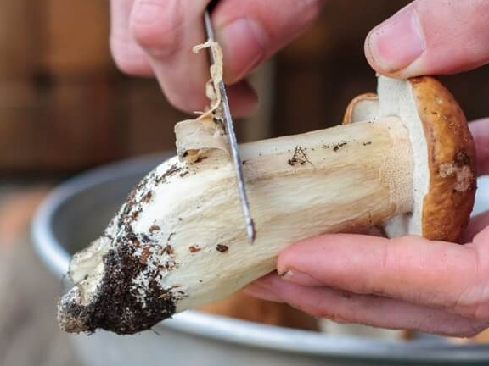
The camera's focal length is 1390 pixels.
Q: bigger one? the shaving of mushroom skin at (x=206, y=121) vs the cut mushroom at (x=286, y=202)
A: cut mushroom
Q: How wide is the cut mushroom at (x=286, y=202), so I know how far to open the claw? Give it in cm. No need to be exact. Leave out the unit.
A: 4
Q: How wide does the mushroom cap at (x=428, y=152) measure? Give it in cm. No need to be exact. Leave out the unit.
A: 5
